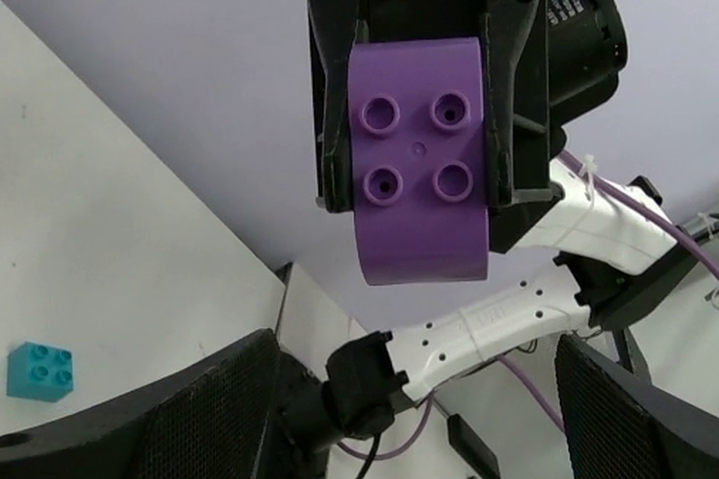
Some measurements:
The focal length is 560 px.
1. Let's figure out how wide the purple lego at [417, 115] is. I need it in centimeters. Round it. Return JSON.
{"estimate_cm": 3}
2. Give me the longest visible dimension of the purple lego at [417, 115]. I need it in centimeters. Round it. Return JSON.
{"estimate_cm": 6}
